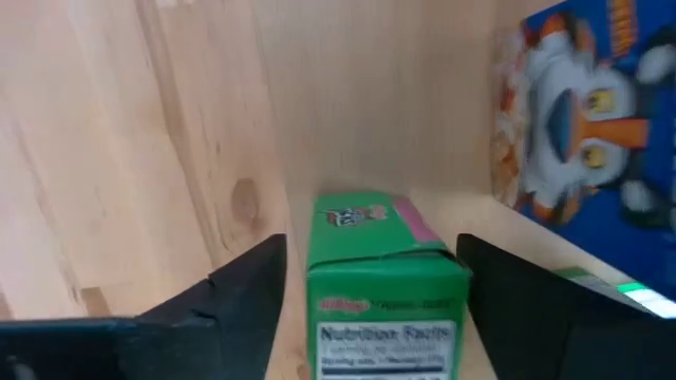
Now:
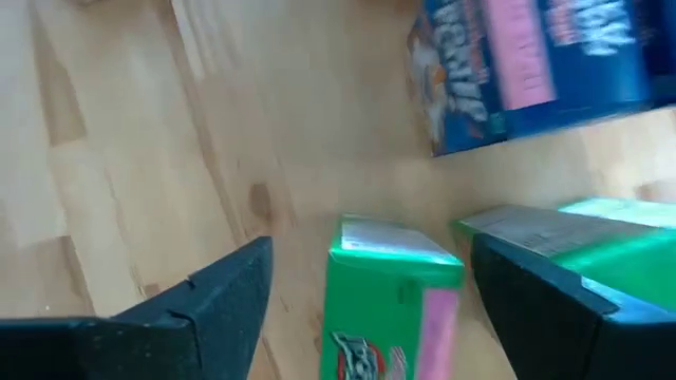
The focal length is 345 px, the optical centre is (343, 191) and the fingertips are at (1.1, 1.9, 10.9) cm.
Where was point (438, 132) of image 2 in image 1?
[557, 202]
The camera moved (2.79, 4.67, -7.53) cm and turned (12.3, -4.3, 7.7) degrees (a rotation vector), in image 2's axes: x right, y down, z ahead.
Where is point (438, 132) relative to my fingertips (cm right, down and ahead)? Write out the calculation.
In image 1: (557, 202)
Lens distortion: small
Without the rotation = (557, 202) rotated by (-12.3, 4.3, -7.7) degrees = (605, 247)
Disparity in x = 605 − 438 = 167 px
Pixels from centre = 605 − 343 = 262 px
Depth = (focal length × move right − pixels from centre × move ahead) / disparity = (345 × 2.79 − 262 × (-7.53)) / 167 = (962.55 − (-1972.86)) / 167 = 2935.41 / 167 = 17.6 cm
Right of the camera = (x − centre x) × depth / focal length = (438 − 343) × 17.6 / 345 = 4.8 cm
Down from the camera = (y − centre y) × depth / focal length = (132 − 191) × 17.6 / 345 = -3.0 cm
Offset = (right, down, depth) − fingertips = (4.8, -3.0, 17.6) − (1.1, 1.9, 10.9) = (3.7, -4.9, 6.7) cm
Between the fingers? no
